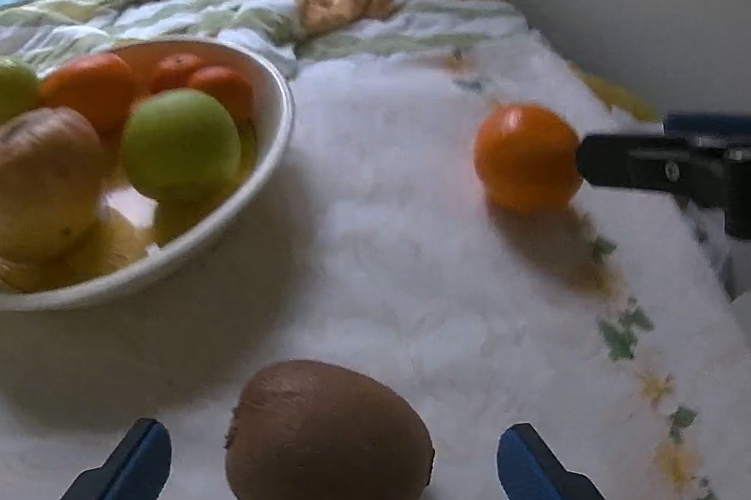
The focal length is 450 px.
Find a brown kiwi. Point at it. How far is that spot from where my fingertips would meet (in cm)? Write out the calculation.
Where the fingertips would meet: at (336, 422), depth ≈ 13.1 cm
Brown kiwi: at (329, 441), depth ≈ 11.9 cm
Forward = object depth − fingertip depth = 11.9 − 13.1 = -1.2 cm
Right of the fingertips ≈ -0.2 cm
Down from the fingertips ≈ 0.2 cm
Distance = √(forward² + right² + down²) = √((-1.2)² + (-0.2)² + 0.2²) = 1.2 cm
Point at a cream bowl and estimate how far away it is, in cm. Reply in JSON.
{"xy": [134, 210], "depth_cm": 19.8}
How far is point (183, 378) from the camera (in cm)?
16.4
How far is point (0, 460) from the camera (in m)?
0.14
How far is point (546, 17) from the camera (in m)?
0.85
